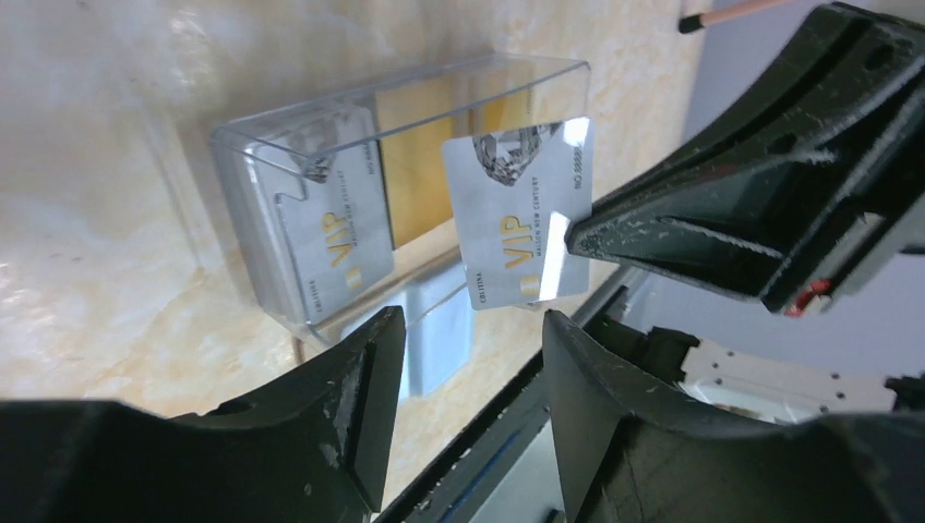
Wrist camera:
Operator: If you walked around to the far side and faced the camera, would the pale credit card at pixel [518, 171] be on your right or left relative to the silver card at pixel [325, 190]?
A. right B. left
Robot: B
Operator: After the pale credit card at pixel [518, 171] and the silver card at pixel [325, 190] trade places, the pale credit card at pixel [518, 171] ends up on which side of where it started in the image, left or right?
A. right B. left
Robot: B
